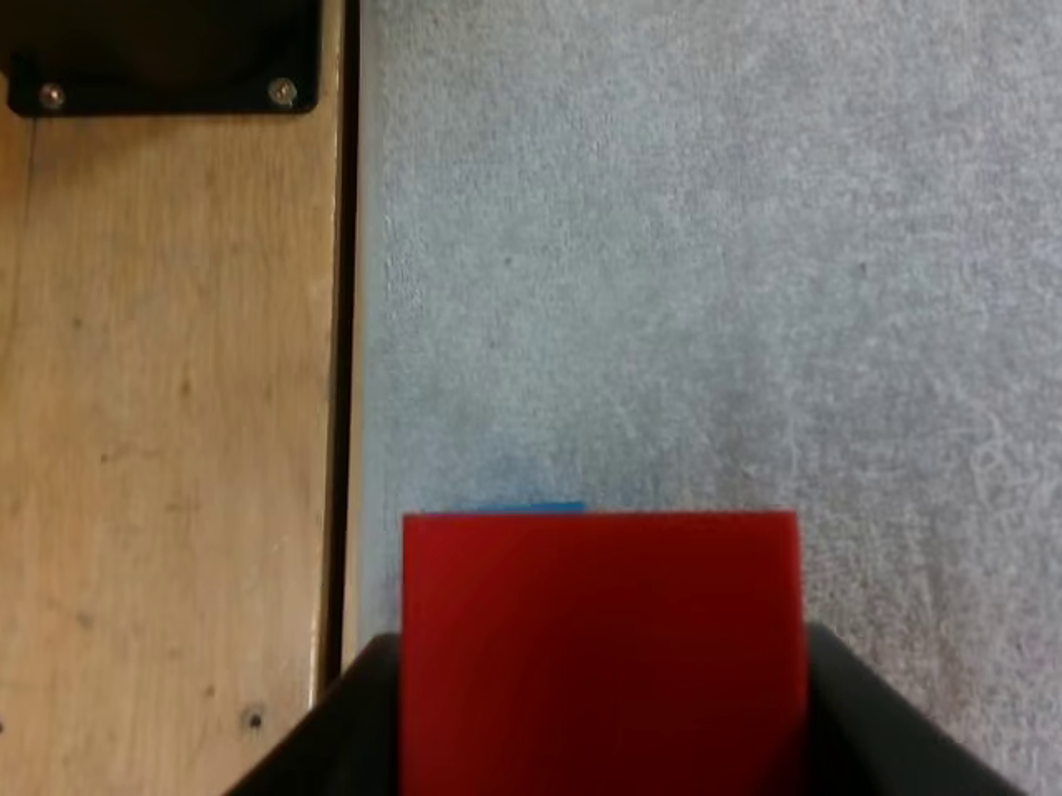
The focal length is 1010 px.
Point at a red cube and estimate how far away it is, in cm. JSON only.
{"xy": [601, 639], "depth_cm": 9.4}
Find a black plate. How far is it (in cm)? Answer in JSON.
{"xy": [163, 58], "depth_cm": 28.7}
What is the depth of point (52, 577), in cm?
27.6
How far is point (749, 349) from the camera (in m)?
0.287
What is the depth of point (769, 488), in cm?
27.9
